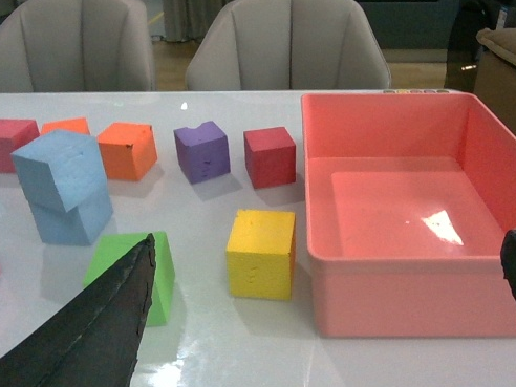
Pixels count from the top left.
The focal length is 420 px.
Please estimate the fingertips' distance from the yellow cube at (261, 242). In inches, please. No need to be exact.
12
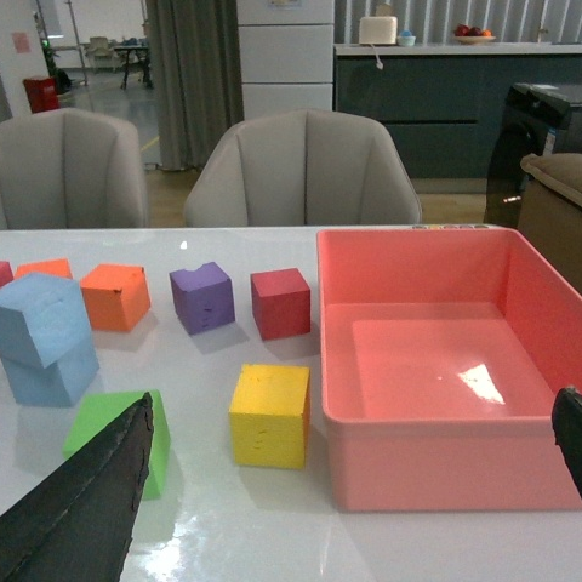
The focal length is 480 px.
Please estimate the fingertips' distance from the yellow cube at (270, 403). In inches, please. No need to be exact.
12
